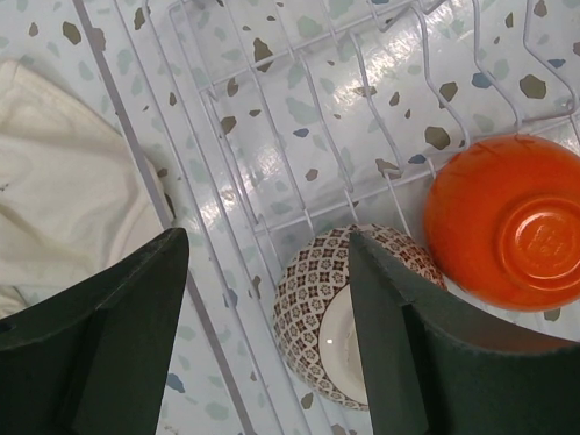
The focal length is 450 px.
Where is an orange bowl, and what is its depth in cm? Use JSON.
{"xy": [521, 218], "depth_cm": 23.7}
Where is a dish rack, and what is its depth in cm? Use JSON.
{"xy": [445, 15], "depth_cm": 31.1}
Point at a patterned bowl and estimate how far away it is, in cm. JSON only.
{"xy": [314, 322], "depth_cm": 24.9}
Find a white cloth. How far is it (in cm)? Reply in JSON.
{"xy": [30, 198], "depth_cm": 33.1}
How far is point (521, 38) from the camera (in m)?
0.30
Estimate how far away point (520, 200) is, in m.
0.24
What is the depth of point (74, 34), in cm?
35.6
